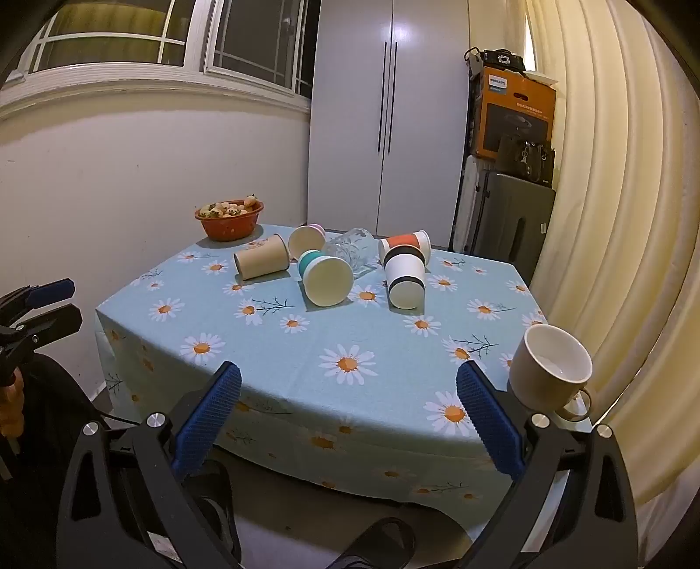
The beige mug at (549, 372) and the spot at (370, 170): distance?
1658 mm.
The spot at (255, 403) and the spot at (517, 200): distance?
1274 mm.
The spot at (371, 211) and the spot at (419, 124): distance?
681 mm.
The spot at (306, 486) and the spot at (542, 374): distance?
561 mm.
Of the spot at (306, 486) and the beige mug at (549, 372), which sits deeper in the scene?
The spot at (306, 486).
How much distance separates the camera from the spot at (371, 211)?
1754 mm.
